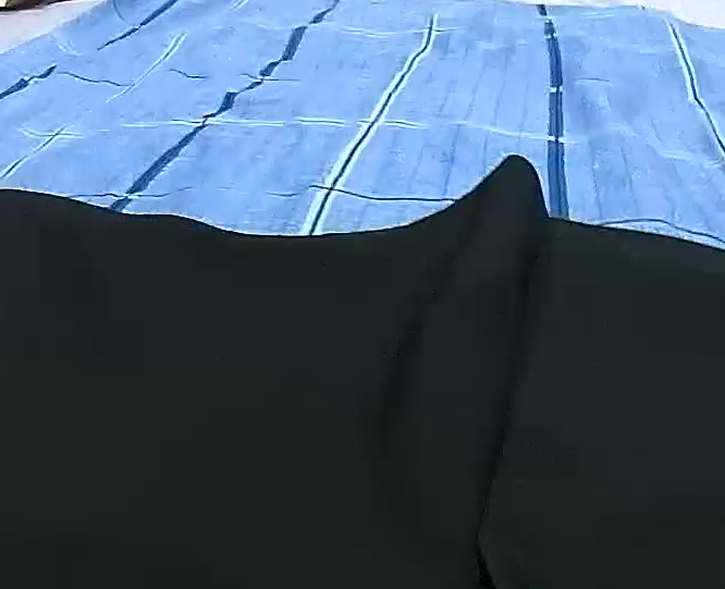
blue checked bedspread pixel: (638, 87)
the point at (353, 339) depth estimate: 10.2 in
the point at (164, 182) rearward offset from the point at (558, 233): 5.1 in
